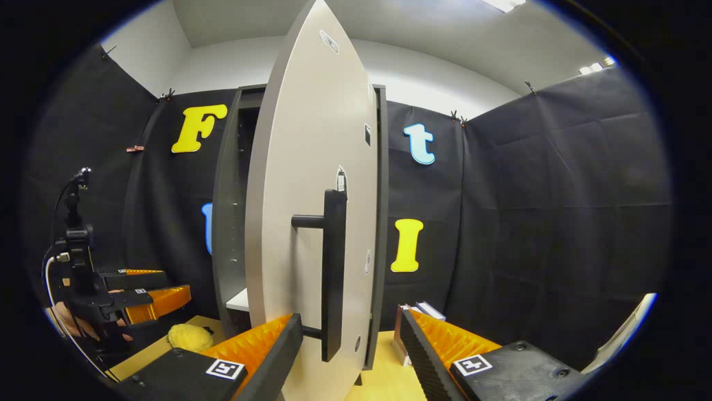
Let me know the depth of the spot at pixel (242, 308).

Approx. 388 mm

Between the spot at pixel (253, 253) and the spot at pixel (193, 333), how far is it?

Approx. 692 mm

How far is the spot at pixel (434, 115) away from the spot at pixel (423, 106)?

Approx. 109 mm

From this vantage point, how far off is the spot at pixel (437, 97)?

Approx. 1278 mm

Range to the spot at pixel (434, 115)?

Approx. 1182 mm

